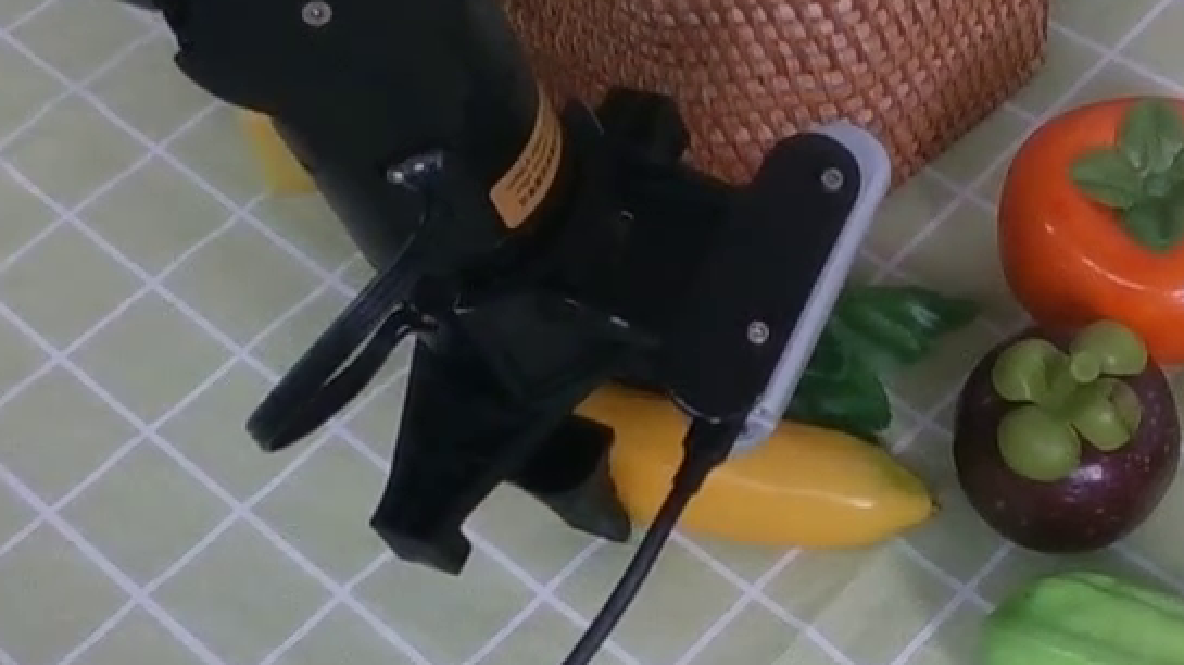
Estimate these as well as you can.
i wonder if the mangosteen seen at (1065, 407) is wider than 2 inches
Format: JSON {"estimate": true}
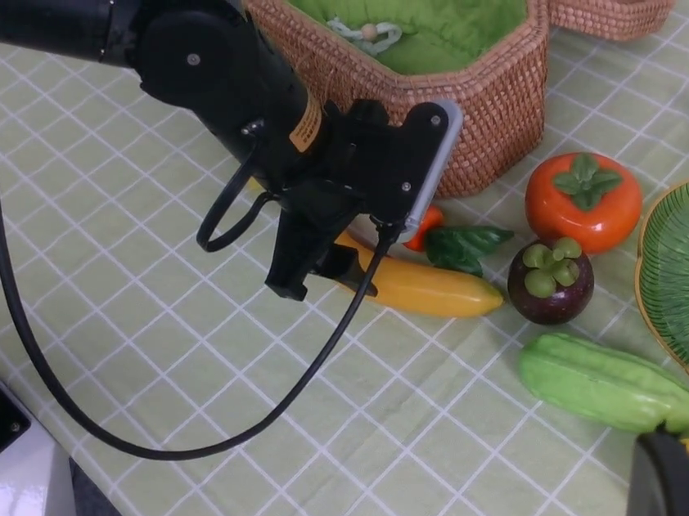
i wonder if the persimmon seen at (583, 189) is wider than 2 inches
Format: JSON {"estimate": true}
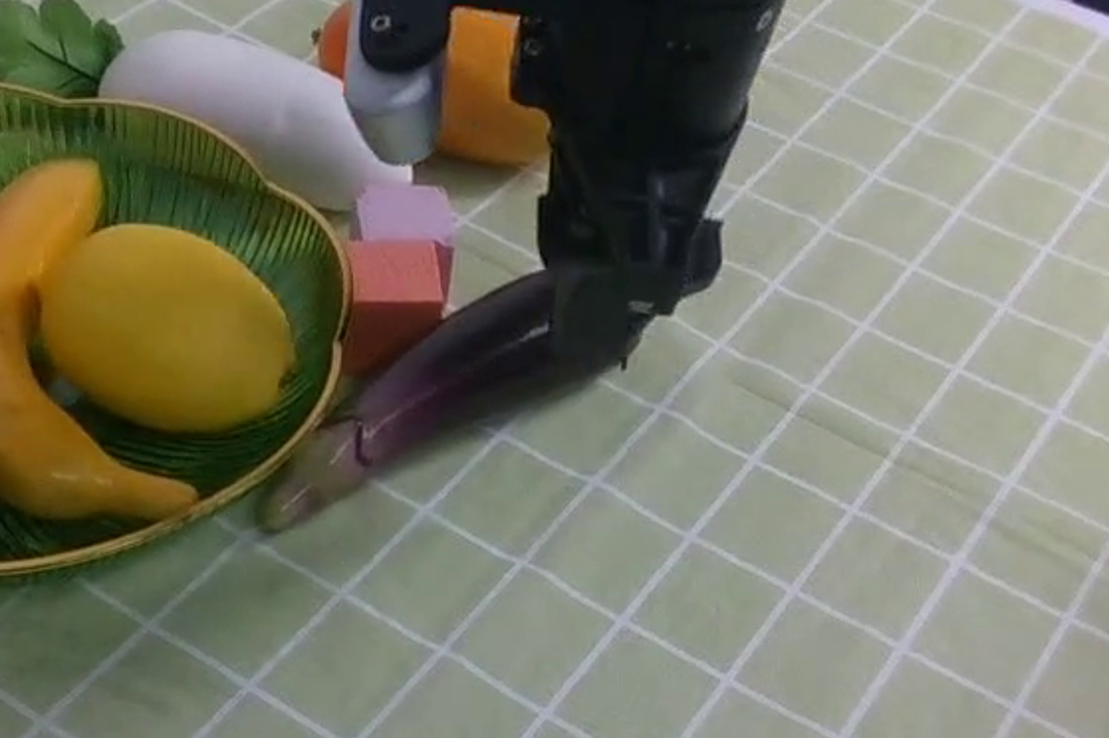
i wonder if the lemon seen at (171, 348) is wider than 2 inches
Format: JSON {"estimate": true}
